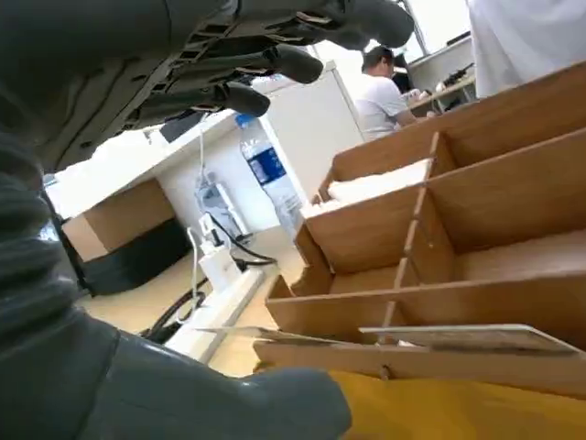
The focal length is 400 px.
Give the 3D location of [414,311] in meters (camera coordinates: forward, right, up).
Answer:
(0.188, 0.059, -0.044)

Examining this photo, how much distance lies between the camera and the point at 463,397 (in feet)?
0.506

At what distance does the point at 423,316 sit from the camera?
18.7 centimetres

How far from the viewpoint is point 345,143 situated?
557 millimetres

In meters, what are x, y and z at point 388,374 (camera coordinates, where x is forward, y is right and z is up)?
(0.174, 0.043, -0.069)

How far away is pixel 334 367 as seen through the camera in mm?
196

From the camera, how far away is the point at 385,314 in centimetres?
20.0

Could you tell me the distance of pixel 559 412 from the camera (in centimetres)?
13.0

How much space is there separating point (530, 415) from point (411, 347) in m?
0.048

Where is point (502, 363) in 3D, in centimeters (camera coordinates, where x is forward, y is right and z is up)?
(13.7, 7.5, -5.1)

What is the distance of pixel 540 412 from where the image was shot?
13.5 cm

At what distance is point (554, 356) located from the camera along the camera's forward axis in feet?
0.406

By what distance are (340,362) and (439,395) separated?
49 mm

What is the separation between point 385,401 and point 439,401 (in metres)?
0.028

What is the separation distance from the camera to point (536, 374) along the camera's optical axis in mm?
130
